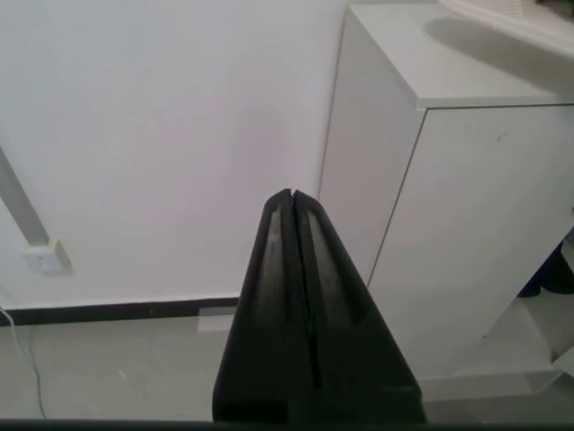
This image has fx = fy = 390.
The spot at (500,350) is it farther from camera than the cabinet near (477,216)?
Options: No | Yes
Yes
